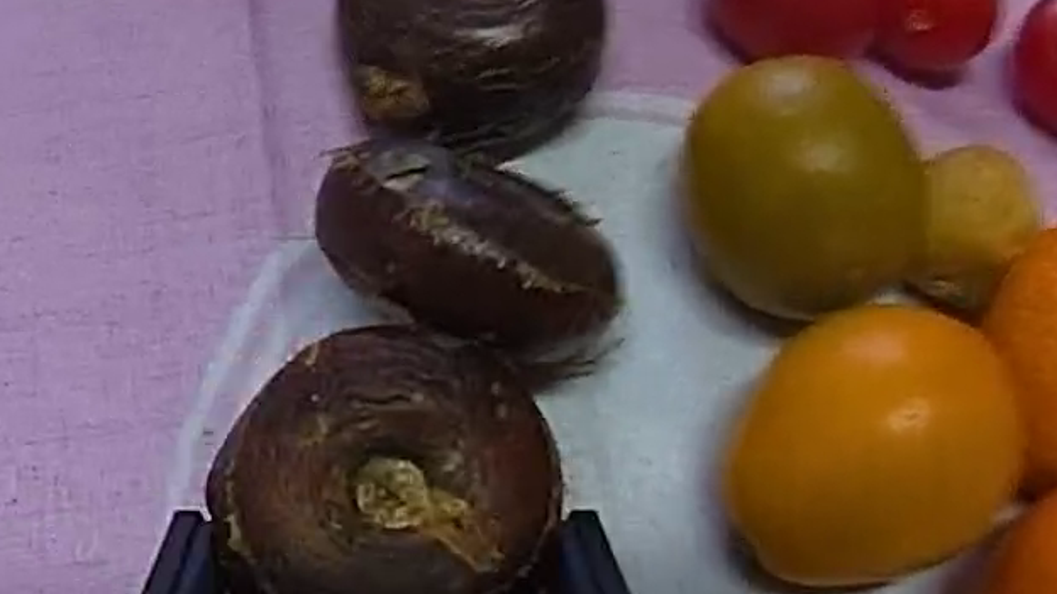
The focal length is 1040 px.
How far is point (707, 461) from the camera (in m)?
0.14
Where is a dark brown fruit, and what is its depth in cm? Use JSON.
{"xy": [381, 489], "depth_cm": 11.7}
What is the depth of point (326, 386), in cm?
12.3
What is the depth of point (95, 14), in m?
0.18
